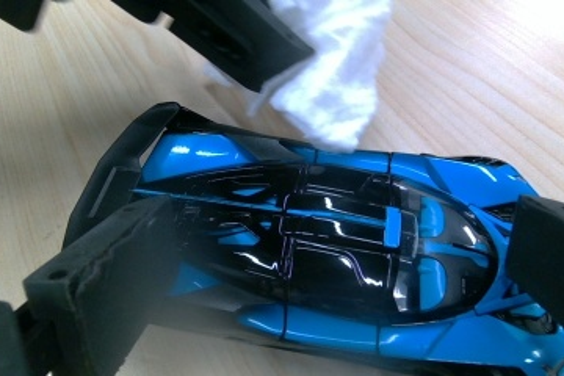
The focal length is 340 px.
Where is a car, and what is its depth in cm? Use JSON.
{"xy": [340, 246], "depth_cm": 8.8}
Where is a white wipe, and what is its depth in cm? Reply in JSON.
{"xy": [323, 93], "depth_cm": 10.4}
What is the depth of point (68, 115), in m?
0.16
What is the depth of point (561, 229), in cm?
6.9
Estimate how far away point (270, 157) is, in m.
0.11
